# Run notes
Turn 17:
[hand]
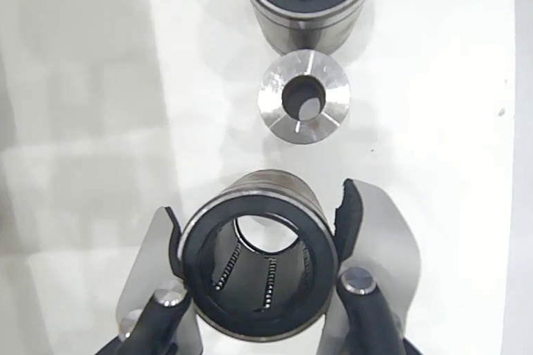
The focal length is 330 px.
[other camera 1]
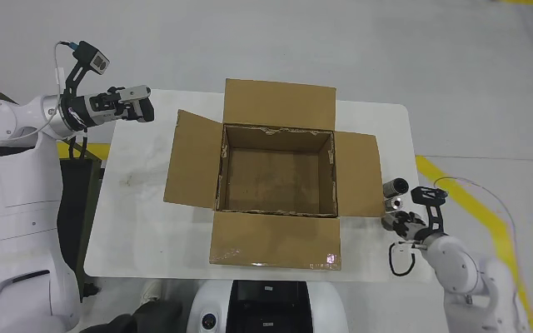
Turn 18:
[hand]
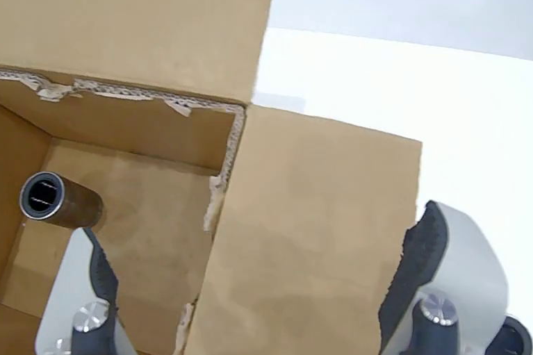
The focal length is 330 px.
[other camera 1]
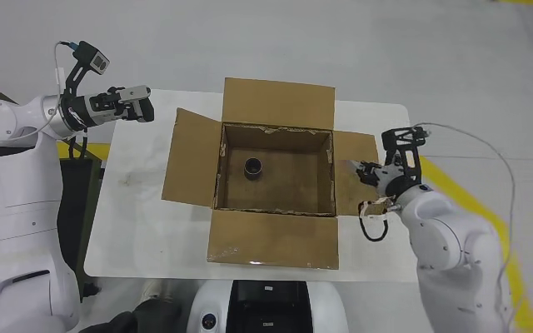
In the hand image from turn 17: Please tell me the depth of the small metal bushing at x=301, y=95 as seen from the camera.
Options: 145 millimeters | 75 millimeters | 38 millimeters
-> 145 millimeters
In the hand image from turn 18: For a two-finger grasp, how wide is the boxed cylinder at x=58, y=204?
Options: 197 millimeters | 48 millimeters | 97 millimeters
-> 48 millimeters
